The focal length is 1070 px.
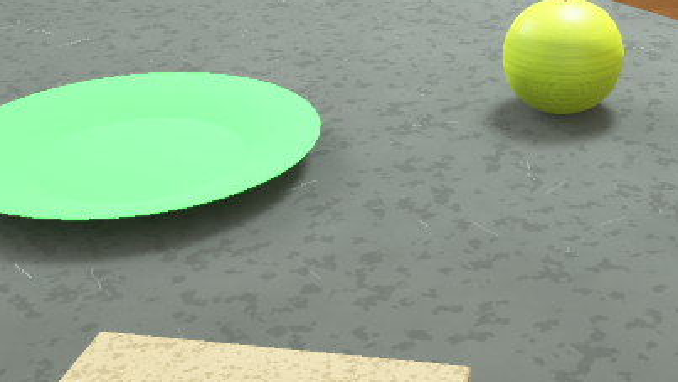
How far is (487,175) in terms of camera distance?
0.64 m

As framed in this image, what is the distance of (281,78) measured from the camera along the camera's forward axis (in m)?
0.81

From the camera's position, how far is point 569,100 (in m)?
0.69

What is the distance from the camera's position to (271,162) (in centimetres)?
63.8

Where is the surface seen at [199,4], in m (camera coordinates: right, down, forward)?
(-0.126, -0.170, 1.003)

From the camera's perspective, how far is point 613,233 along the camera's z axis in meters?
0.56

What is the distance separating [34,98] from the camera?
743mm

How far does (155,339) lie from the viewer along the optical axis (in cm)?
40.7

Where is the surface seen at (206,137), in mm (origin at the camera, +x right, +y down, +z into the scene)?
(-85, -34, 703)

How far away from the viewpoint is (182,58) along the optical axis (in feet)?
2.83

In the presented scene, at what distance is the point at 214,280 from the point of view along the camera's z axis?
1.781 feet

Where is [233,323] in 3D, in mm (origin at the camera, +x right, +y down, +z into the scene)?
(-49, 62, 505)
